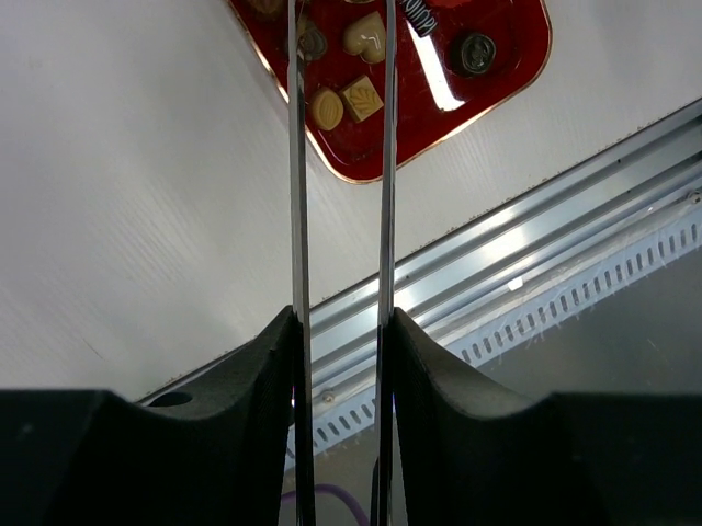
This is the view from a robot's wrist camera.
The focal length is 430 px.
Of the spot at pixel (67,104) and the spot at pixel (624,237), the one in front from the camera's view is the spot at pixel (67,104).
The spot at pixel (333,166) and the spot at pixel (371,310) differ in depth, and the closer of them is the spot at pixel (333,166).
Measured in 3D, the distance from the spot at pixel (13,247) to the spot at pixel (371,310) is 9.7 inches.
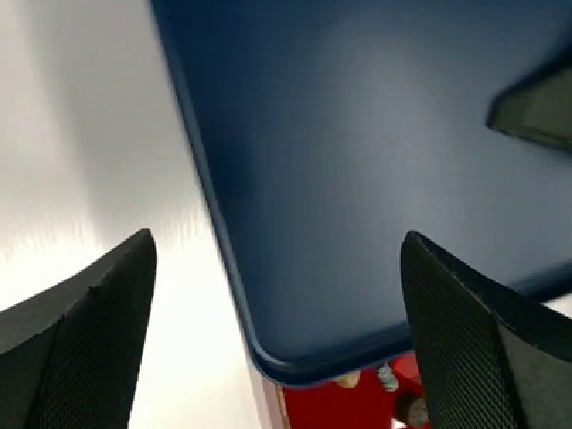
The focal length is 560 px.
Of the spot at pixel (374,10) and the spot at pixel (126,44), the one in front from the camera's view is the spot at pixel (374,10).
Measured in 3D, the distance from the spot at pixel (527,17) to the spot at pixel (374,10) is 2.5 inches.
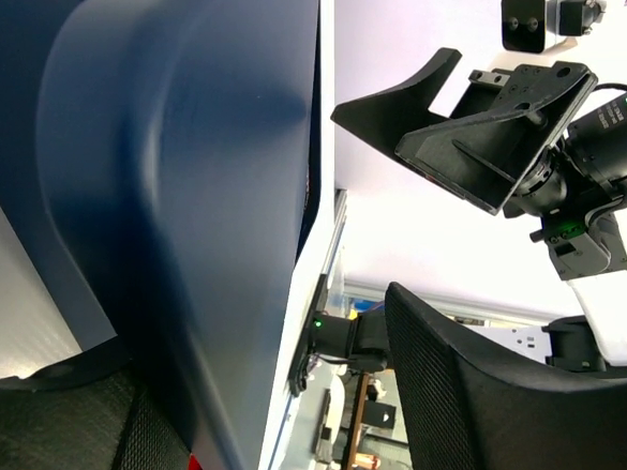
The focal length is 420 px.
Of the spot at pixel (166,300) and the spot at pixel (426,450), the one in front from the camera's view is the spot at pixel (166,300).
Measured in 3D, the distance from the spot at pixel (573,34) to the spot at pixel (166,300) is 13.2 inches.
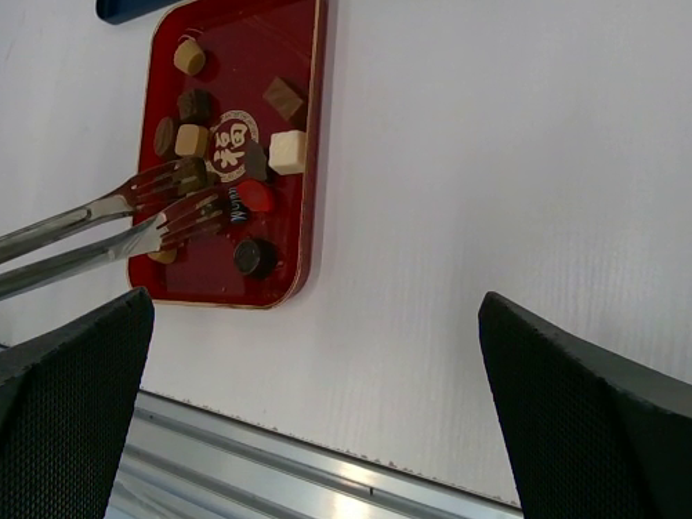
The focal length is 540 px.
Of the spot at pixel (183,381) and the spot at pixel (553,206), the one in front from the camera's view is the spot at pixel (553,206).
Measured in 3D, the distance from the spot at pixel (587,123) to the spot at pixel (183,381) is 12.5 inches.
